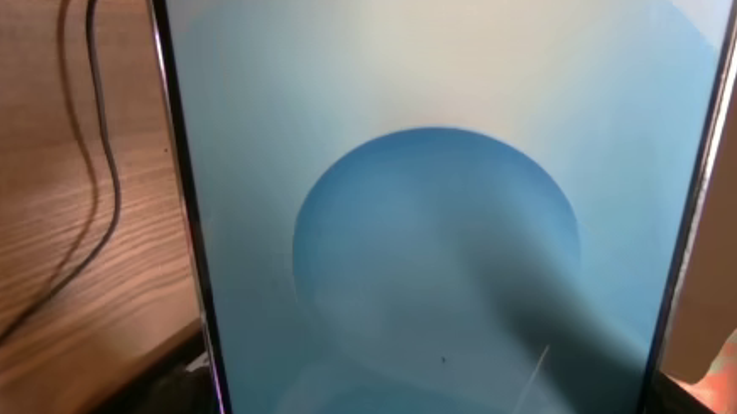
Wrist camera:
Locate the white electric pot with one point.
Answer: No white electric pot in this image
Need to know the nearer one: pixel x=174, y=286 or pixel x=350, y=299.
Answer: Pixel x=350, y=299
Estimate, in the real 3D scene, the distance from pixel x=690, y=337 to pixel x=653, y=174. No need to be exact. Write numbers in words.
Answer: Ninety-six centimetres
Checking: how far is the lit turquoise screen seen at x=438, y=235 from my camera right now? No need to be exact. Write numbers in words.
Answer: Eight centimetres
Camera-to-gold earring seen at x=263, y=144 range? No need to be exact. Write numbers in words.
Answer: Not in view
